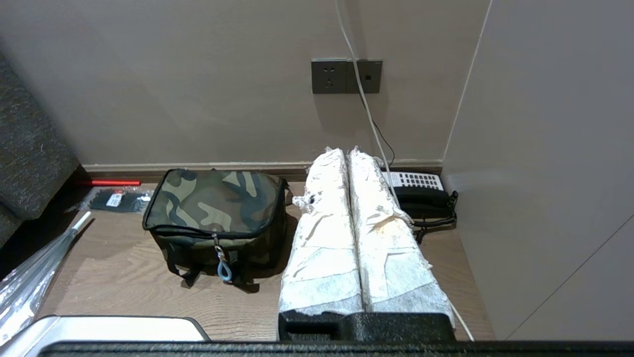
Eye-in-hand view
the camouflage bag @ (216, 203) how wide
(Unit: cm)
~24.3 cm

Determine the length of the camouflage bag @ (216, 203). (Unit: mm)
~345 mm

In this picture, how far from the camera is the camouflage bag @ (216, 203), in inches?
~30.6 in

